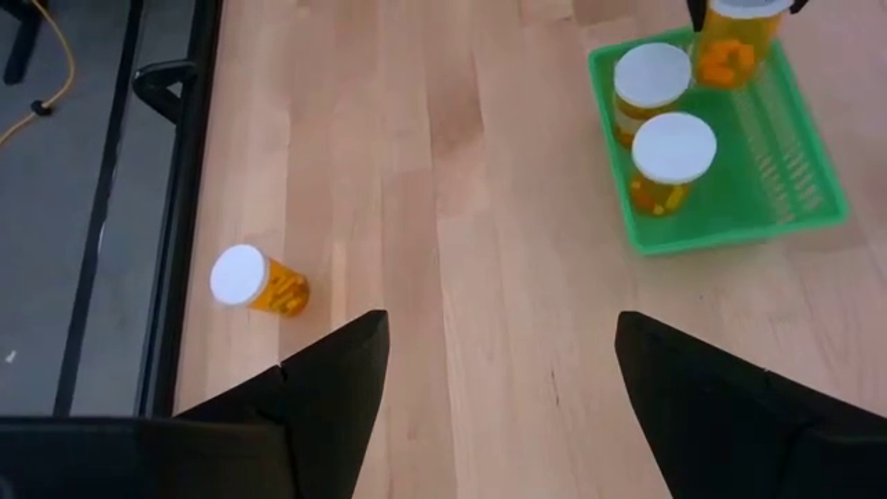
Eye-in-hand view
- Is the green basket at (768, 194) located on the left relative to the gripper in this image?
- No
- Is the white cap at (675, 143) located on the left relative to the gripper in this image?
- No
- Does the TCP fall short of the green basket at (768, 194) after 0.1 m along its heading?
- Yes
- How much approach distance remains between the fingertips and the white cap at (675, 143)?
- 7.0 in
